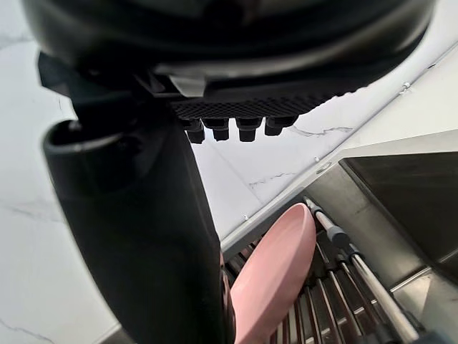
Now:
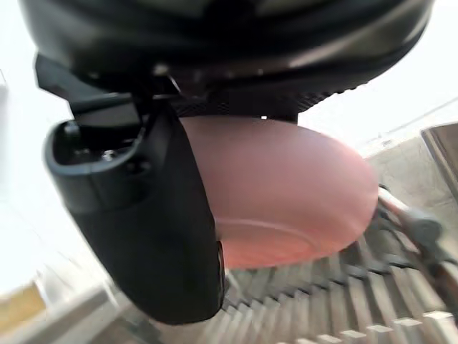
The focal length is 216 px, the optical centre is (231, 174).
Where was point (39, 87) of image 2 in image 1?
on the gripper
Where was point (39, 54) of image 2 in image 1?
on the gripper
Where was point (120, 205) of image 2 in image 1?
on the gripper
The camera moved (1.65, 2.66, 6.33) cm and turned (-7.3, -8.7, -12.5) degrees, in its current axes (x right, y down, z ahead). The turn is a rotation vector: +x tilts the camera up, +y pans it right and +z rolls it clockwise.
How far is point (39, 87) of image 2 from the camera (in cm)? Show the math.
Same point in image 1: it moves with the camera, so can't triangulate
Depth: about 4.9 cm
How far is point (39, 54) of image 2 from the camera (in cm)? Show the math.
Same point in image 1: it moves with the camera, so can't triangulate
Depth: about 4.9 cm
